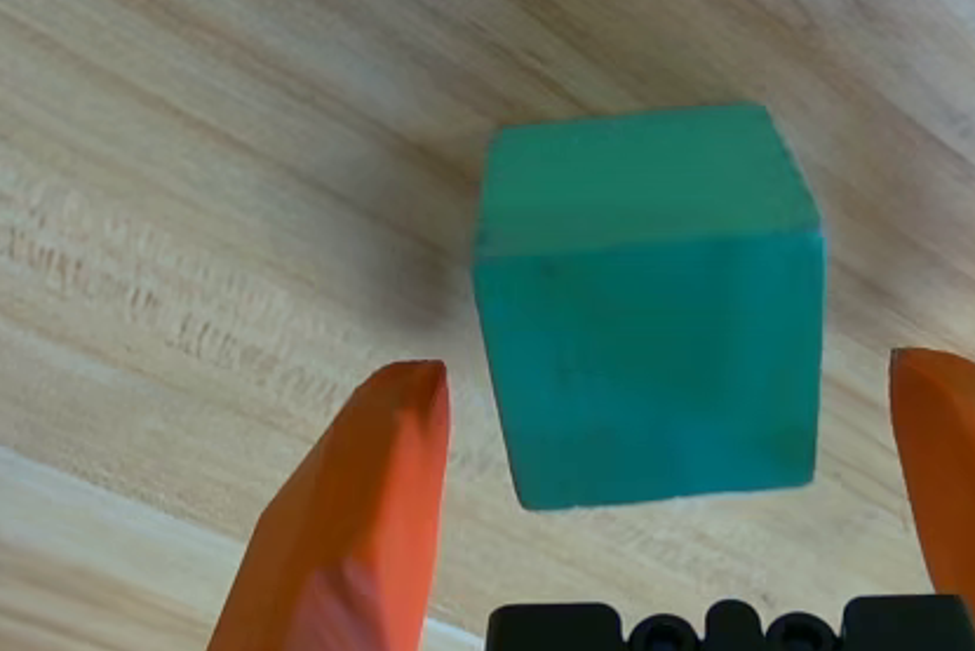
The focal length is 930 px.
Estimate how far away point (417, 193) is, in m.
0.143
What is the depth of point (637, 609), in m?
0.200
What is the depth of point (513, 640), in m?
0.077
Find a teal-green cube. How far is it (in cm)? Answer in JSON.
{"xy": [649, 247], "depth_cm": 10.4}
